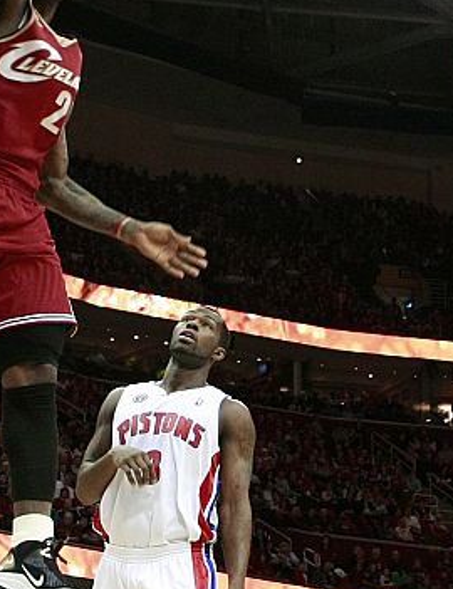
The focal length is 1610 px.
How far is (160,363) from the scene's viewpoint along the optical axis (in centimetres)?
3511

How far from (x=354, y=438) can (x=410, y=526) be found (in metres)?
3.29

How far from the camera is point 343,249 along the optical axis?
1480 inches

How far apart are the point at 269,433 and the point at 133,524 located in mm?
27245

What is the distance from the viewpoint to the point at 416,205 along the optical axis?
3886cm

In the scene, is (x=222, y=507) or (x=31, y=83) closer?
(x=31, y=83)

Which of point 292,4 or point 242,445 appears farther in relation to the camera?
point 292,4

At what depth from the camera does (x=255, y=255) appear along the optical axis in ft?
117

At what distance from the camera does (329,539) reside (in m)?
30.8

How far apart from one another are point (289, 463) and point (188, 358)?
26518 mm

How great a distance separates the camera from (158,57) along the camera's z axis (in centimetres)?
3548

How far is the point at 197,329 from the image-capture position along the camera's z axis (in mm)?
6421

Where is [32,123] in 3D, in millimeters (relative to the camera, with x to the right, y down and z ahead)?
(-623, -550, 5132)

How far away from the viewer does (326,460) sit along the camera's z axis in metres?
33.8

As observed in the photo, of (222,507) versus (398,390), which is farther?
(398,390)

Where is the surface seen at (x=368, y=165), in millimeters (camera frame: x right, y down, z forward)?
(3484, -3182, 39686)

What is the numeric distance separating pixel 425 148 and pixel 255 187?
5.12m

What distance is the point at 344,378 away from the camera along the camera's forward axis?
3846 cm

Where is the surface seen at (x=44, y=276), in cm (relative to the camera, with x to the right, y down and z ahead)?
(-58, -6, 514)

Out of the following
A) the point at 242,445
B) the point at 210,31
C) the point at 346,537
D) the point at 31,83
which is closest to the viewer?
the point at 31,83

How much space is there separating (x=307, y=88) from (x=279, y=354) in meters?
6.19

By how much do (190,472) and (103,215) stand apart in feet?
4.37

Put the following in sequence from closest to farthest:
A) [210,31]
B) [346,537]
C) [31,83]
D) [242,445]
1. [31,83]
2. [242,445]
3. [346,537]
4. [210,31]
